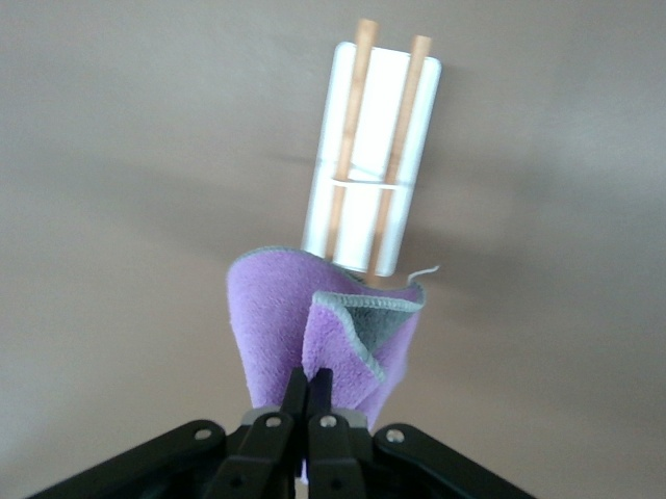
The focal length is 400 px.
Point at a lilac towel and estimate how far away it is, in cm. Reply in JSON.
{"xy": [302, 311], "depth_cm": 23.5}
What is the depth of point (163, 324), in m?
0.55
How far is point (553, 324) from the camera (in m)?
0.48
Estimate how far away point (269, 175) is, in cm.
46.5
